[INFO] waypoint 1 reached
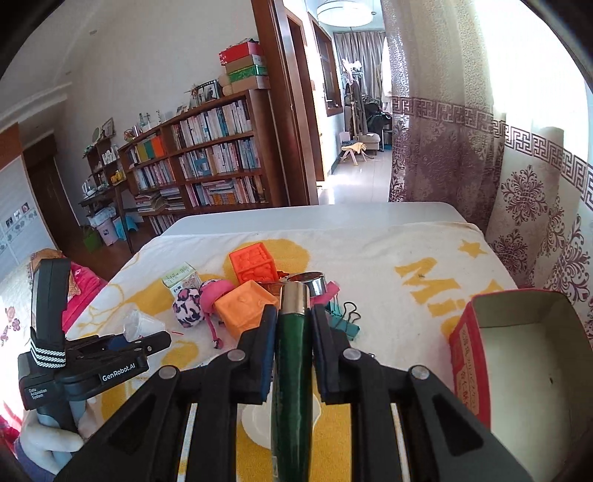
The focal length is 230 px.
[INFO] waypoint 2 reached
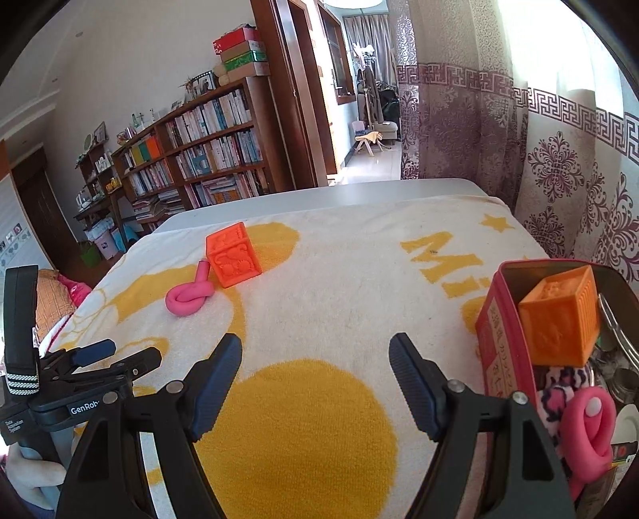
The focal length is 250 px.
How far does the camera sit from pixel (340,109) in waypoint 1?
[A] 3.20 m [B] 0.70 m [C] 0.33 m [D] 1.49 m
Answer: A
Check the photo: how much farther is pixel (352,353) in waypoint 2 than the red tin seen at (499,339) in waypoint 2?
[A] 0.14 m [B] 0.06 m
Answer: B
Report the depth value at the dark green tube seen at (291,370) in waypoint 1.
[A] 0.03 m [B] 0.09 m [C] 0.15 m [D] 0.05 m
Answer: B
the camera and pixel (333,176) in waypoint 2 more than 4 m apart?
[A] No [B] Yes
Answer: A
